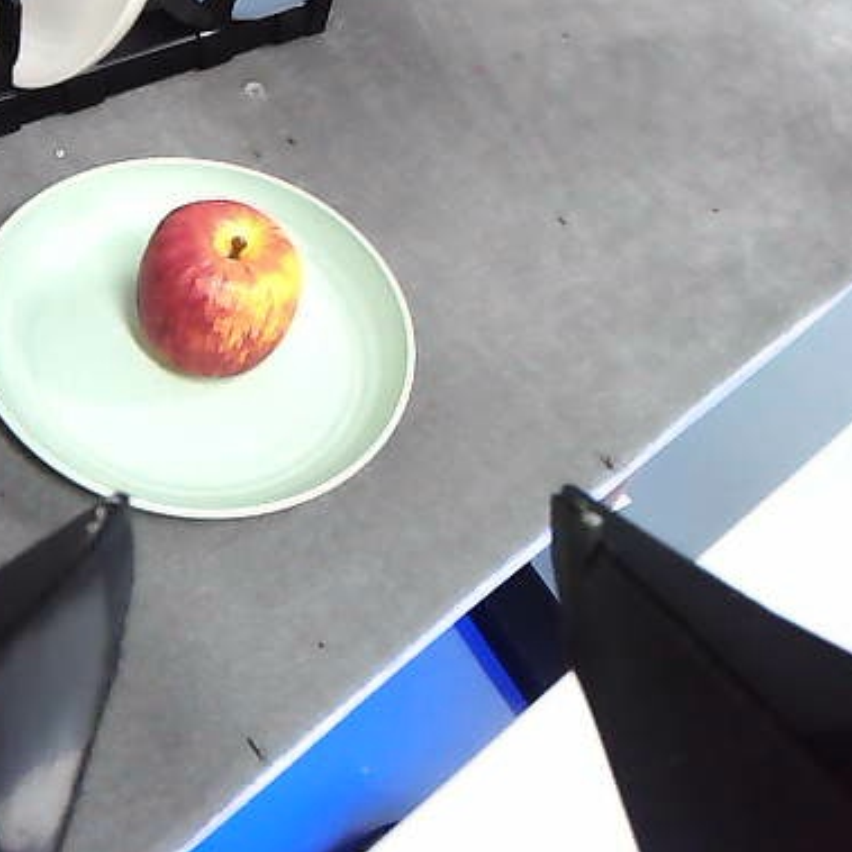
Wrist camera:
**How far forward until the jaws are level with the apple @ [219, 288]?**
About 286 millimeters along the axis.

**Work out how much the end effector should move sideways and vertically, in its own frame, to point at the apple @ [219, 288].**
Move 52 millimeters to the left and 65 millimeters down.

